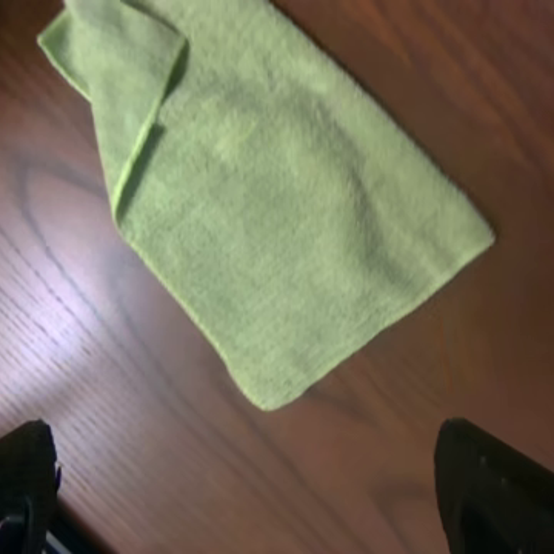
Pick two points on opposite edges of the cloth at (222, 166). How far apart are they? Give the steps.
True span ≈ 17.9 cm
Opposite edges: (128, 240), (345, 73)
Span in pixels = √((345 - 128)² + (240 - 73)²) = 274 px
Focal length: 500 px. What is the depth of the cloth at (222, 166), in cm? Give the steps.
Depth = focal length × true span / span in pixels = 500 × 17.9 / 274 = 32.7 cm
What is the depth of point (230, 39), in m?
0.323
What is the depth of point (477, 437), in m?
0.090
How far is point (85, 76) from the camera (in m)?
0.335
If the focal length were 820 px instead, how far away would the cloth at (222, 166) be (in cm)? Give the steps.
Depth = focal length × true span / span in pixels = 820 × 17.9 / 274 = 53.6 cm
